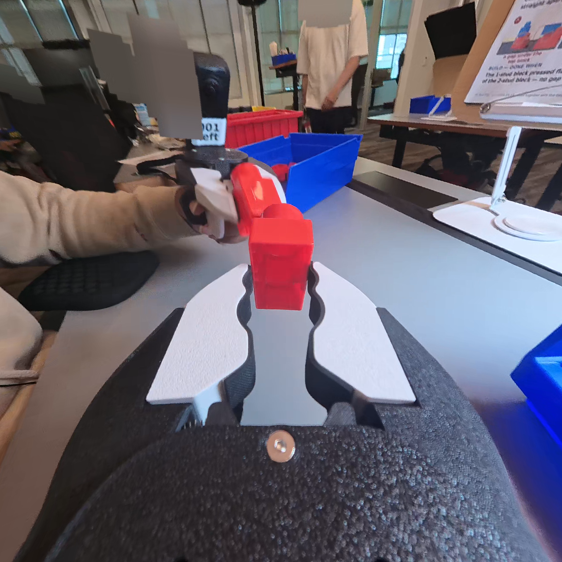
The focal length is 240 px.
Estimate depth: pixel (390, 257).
Around 0.345 metres.
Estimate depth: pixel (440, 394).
Around 0.063 metres.
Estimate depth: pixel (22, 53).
Around 4.085 metres.
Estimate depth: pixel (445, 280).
Around 0.298 metres.
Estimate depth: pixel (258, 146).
Around 0.572 metres.
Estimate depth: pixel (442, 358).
Around 0.218 metres.
